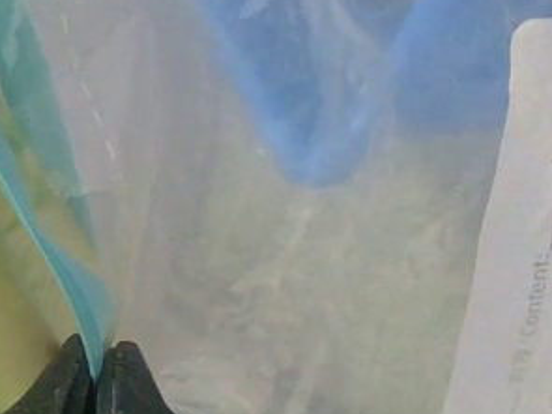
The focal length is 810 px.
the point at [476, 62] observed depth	35.9 cm
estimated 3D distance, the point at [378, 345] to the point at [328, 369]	2.5 cm
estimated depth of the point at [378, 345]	36.2 cm
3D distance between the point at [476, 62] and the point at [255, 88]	9.1 cm
